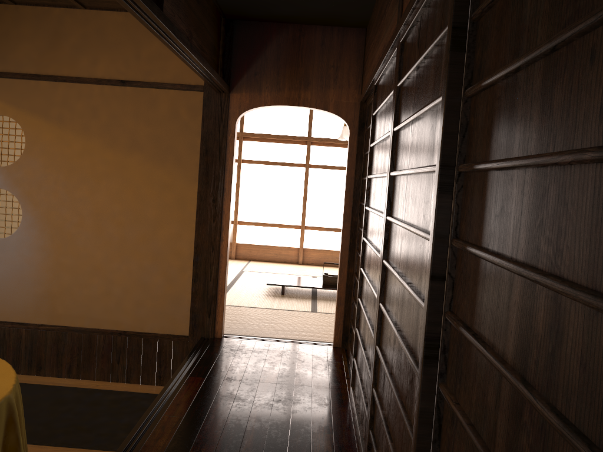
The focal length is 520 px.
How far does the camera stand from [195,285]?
4.28m

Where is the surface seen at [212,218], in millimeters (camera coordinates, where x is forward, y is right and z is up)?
(4250, -726, -63)

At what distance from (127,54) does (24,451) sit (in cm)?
294

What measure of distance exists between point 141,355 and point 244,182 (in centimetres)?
843

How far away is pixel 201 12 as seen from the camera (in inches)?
137

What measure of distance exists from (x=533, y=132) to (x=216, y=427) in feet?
7.91

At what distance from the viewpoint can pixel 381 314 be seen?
90.8 inches

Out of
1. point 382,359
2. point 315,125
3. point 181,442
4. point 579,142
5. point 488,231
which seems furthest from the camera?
point 315,125

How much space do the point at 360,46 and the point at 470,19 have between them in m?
2.94

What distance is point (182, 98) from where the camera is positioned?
4216 mm

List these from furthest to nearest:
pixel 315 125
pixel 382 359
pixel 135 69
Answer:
pixel 315 125
pixel 135 69
pixel 382 359

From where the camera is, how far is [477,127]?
4.16 ft

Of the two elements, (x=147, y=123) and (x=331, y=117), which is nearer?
(x=147, y=123)

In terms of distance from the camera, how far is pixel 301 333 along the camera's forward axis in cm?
459

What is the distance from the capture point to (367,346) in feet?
9.12

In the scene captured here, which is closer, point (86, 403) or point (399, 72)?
point (399, 72)

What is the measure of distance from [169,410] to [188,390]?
11.6 inches

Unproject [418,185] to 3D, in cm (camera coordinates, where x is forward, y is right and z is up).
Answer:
(172, 38, 8)

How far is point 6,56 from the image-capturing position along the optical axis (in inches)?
167

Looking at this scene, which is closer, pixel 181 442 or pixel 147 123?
pixel 181 442

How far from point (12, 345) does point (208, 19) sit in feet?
10.2

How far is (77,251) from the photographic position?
4304mm

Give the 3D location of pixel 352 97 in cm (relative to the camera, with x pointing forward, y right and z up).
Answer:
(418, 41, 91)
